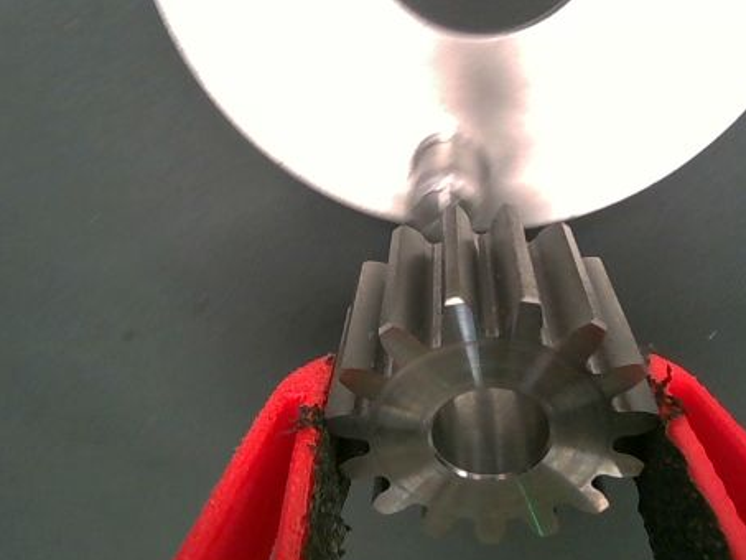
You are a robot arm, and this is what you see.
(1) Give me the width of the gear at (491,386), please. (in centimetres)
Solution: The real-world width of the gear at (491,386) is close to 4.0cm.
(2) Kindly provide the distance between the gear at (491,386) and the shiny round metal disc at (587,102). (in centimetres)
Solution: Measured in 3D, the distance from the gear at (491,386) to the shiny round metal disc at (587,102) is 8.2cm.
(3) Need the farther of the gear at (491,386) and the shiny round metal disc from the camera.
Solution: Between the gear at (491,386) and the shiny round metal disc, the one lying at greater depth is the shiny round metal disc.
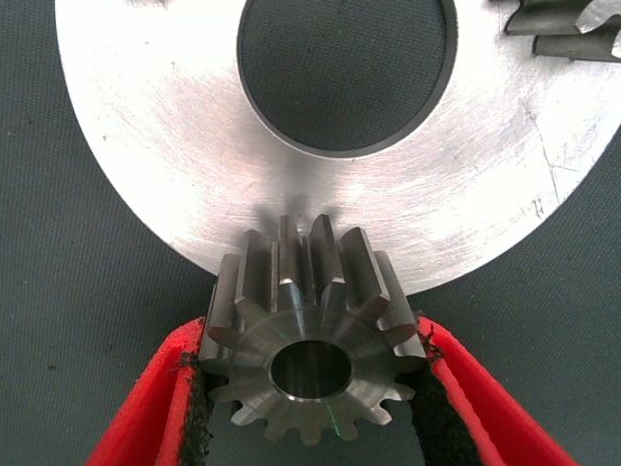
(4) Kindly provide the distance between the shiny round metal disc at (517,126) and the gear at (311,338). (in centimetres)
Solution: Measured in 3D, the distance from the shiny round metal disc at (517,126) to the gear at (311,338) is 7.9cm.
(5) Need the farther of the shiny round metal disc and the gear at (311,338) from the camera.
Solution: Between the shiny round metal disc and the gear at (311,338), the one lying at greater depth is the shiny round metal disc.
